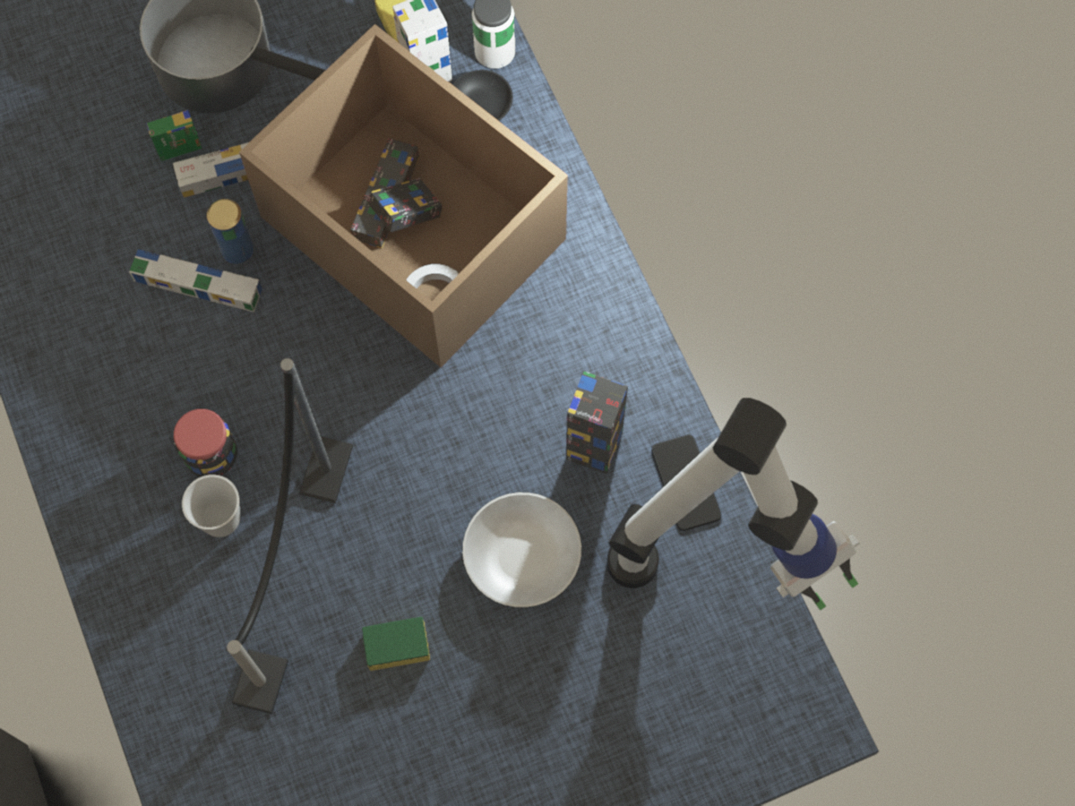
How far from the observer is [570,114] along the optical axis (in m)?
4.006

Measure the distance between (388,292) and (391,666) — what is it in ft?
1.843

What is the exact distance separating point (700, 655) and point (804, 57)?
1885 millimetres

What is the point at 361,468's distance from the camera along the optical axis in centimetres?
272.9

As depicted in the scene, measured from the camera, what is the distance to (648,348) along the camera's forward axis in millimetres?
2796

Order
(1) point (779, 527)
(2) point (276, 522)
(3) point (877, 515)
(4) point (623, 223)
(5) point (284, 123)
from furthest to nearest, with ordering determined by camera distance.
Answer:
(4) point (623, 223) → (3) point (877, 515) → (5) point (284, 123) → (2) point (276, 522) → (1) point (779, 527)

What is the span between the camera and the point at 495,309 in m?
2.813

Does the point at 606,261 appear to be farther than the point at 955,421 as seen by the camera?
No

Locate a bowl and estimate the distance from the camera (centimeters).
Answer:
(521,549), 267.8 centimeters

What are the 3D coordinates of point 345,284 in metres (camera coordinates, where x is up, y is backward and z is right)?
(0.190, -2.820, -0.307)

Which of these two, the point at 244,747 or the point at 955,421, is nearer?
the point at 244,747

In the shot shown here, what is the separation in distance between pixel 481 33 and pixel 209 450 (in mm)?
820

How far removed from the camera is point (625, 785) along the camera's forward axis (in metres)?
2.557

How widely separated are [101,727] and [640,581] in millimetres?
1413

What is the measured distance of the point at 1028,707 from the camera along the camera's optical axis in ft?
11.573

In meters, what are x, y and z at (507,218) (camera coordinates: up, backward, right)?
(0.302, -2.875, -0.049)

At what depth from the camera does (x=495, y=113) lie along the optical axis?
115.80 inches

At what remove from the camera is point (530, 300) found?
282.7 centimetres
